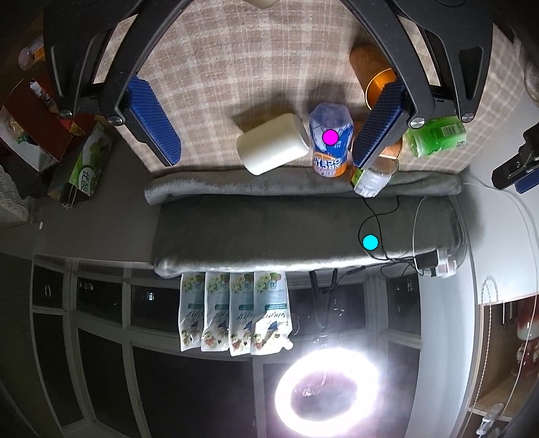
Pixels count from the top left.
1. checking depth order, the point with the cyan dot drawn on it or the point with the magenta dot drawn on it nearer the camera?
the point with the magenta dot drawn on it
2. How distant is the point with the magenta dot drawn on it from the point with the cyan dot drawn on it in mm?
~266 mm
